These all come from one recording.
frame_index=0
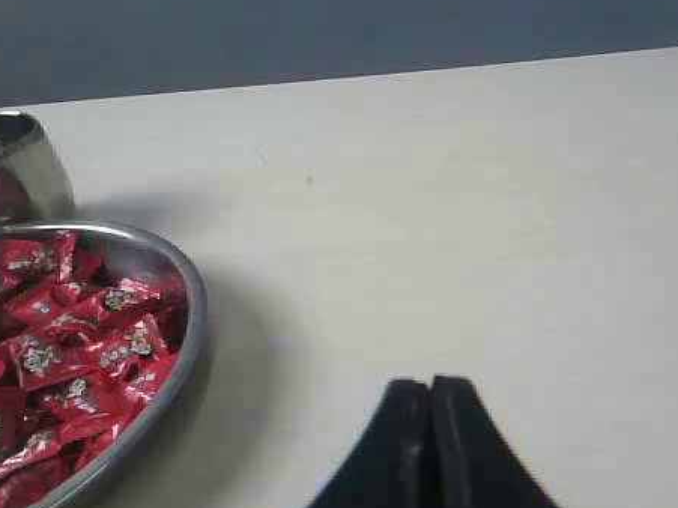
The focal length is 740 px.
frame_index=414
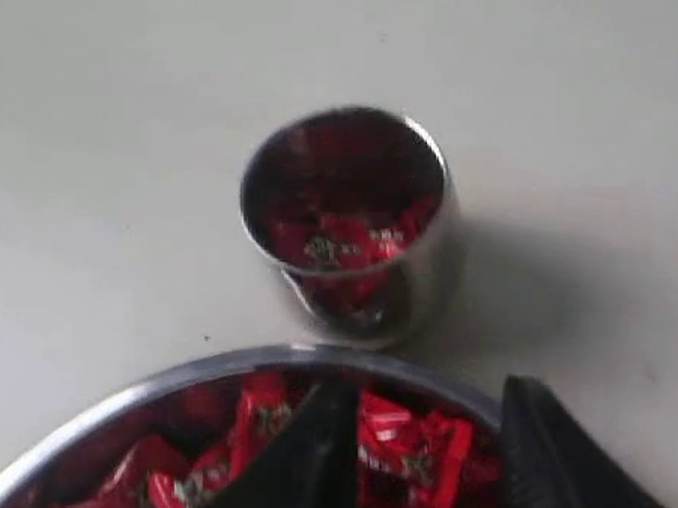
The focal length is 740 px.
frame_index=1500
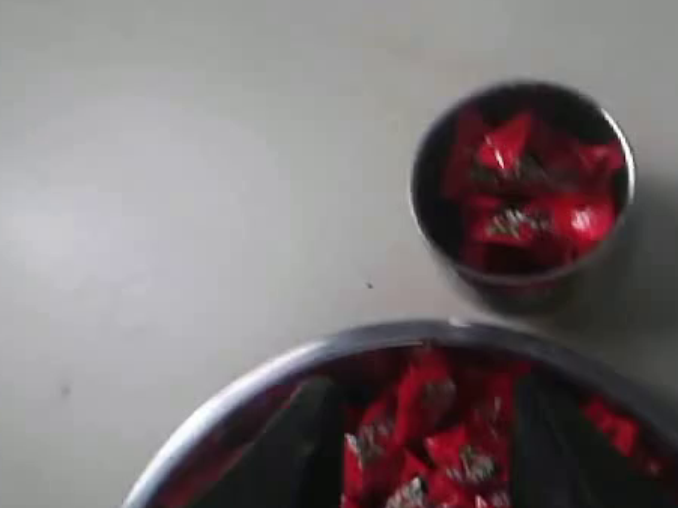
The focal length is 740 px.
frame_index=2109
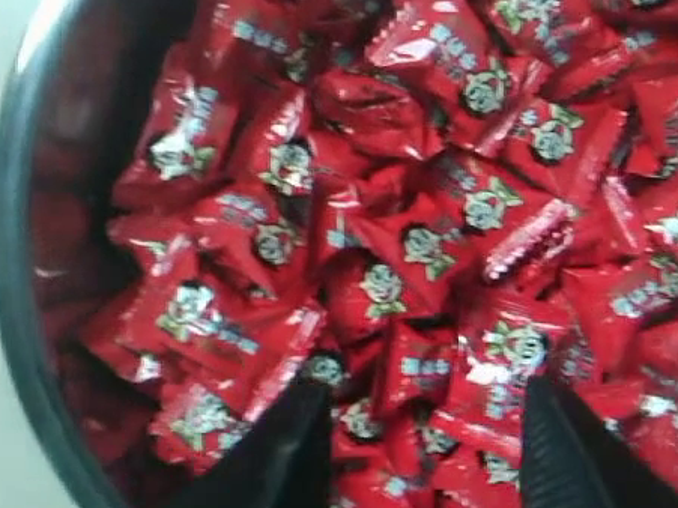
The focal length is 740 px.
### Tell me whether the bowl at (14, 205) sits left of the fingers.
yes

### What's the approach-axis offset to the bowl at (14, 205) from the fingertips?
Ignoring sideways offset, the bowl at (14, 205) is ahead of the fingertips along the gripper's pointing direction by 0.063 metres.

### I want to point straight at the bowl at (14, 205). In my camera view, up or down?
For the jaws to point directly at the bowl at (14, 205), the camera frame direction is up.

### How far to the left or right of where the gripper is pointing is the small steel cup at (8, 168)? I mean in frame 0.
With respect to the gripper tips, the lateral displacement of the small steel cup at (8, 168) is 0.241 metres left.

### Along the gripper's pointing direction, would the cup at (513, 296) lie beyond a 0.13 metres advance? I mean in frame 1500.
no

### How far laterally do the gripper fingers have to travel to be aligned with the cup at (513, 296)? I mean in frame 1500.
In the left-right direction, the cup at (513, 296) is displaced from the claw by 0.027 metres right.

